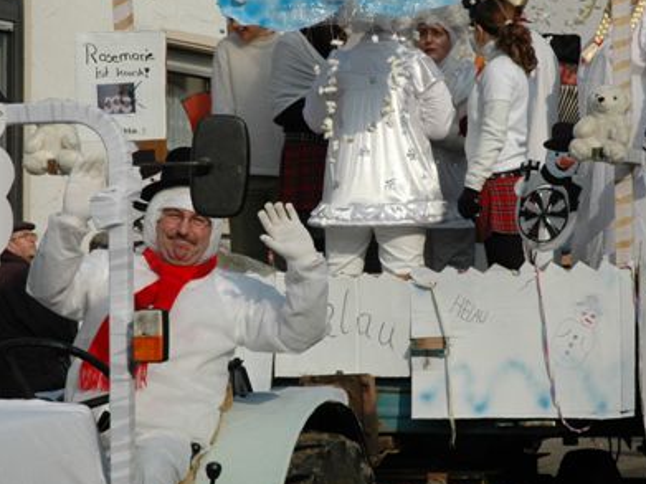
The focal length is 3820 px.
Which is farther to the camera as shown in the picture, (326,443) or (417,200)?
(417,200)

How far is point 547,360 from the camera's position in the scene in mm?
14912

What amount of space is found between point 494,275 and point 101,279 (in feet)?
11.2

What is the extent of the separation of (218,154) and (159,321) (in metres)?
0.48

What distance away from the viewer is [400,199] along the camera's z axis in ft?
57.3

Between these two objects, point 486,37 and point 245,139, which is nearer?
point 245,139

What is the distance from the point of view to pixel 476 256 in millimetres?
19163

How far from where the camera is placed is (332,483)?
37.9ft

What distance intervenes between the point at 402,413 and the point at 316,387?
2557 millimetres

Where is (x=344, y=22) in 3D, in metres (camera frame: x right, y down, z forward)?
(0.10, -1.02, 17.79)

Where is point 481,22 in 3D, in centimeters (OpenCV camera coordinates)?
(75, -104, 1806)

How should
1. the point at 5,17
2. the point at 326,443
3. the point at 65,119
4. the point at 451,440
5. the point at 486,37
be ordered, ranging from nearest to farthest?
the point at 65,119, the point at 326,443, the point at 451,440, the point at 486,37, the point at 5,17

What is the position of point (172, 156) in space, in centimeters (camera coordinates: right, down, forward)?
(-57, -33, 1457)

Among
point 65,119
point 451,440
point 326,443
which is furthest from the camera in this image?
point 451,440

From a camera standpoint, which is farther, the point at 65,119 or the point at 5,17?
the point at 5,17

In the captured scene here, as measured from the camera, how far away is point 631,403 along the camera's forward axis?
14842 mm

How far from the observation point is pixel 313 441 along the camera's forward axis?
11.7 m

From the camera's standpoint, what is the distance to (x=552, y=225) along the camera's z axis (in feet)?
55.4

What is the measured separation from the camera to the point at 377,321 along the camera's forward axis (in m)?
15.6

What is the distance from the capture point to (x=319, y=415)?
40.7 feet

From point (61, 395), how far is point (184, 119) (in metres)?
19.9

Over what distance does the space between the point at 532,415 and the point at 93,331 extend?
334cm

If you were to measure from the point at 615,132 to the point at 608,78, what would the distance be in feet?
7.42
